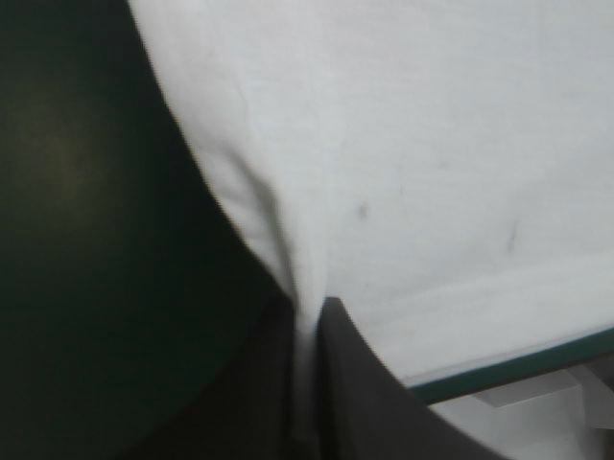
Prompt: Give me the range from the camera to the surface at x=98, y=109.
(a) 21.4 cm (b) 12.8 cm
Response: b

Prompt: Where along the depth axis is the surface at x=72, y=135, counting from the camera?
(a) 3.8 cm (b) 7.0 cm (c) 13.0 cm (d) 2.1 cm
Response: c

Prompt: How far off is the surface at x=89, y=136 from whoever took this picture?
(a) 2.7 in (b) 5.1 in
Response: b

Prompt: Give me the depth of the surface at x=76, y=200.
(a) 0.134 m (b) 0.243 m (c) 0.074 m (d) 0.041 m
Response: a

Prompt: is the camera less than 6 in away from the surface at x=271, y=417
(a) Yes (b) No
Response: a

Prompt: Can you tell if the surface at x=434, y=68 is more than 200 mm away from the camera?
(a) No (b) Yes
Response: a

